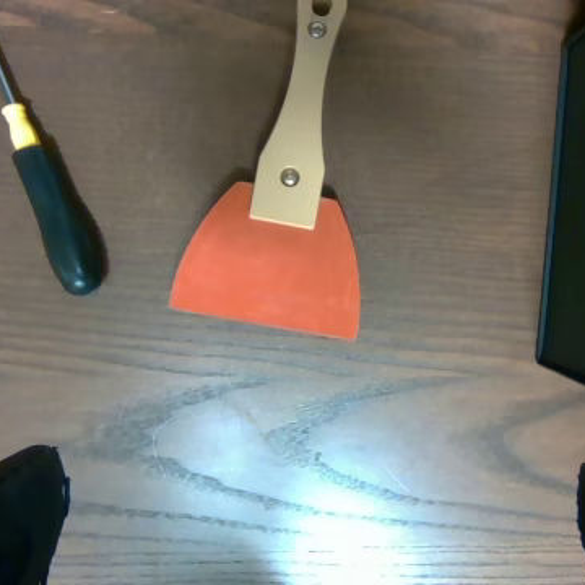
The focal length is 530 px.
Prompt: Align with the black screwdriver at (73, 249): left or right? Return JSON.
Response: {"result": "left"}

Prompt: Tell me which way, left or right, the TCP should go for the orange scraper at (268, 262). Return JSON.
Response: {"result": "left"}

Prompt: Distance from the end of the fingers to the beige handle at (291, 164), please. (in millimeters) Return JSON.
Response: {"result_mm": 198}

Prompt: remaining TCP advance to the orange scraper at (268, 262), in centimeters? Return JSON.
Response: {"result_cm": 17.8}

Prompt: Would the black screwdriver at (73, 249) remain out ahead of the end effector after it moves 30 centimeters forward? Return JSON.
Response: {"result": false}

